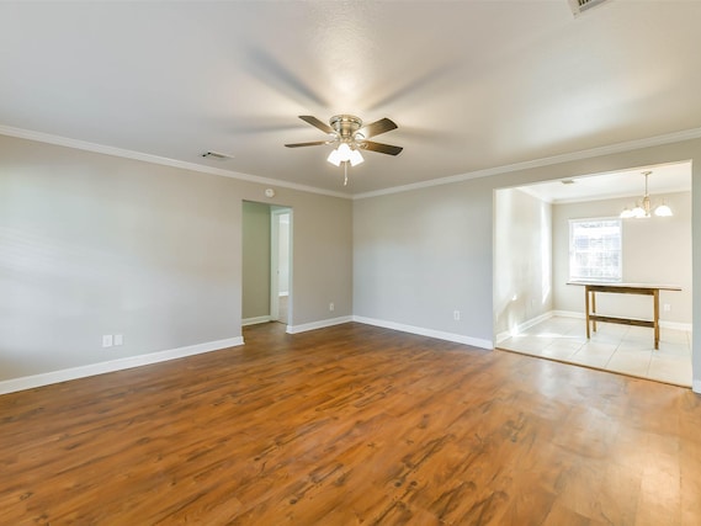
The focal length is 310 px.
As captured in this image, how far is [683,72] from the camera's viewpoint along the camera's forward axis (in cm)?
199

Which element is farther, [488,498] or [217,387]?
[217,387]

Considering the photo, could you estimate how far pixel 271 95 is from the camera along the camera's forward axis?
2.32m

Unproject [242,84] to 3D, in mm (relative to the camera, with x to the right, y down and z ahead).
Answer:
(-754, -1244, 2185)

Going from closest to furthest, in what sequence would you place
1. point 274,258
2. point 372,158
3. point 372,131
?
point 372,131 < point 372,158 < point 274,258

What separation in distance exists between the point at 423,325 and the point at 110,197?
457 cm

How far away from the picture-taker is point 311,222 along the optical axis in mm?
5526

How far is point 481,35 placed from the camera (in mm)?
1680

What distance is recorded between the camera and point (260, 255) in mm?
6367

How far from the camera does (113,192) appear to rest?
358 cm

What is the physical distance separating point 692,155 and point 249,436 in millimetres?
4694

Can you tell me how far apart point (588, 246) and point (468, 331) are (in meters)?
3.99

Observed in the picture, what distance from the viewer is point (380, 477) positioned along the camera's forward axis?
72.3 inches

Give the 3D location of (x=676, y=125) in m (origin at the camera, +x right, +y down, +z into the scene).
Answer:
(2.98, -1.26, 2.80)

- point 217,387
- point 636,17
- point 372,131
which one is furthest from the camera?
point 217,387

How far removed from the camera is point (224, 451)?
2102 millimetres

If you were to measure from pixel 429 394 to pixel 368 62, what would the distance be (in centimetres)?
275

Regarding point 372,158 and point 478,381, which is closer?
point 478,381

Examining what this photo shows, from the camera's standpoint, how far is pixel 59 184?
3272 millimetres

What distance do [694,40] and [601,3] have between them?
76 centimetres

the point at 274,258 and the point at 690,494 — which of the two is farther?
the point at 274,258

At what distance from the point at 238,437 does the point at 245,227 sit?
4508 mm

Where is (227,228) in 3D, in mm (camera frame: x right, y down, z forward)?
(-1764, -494, 4503)
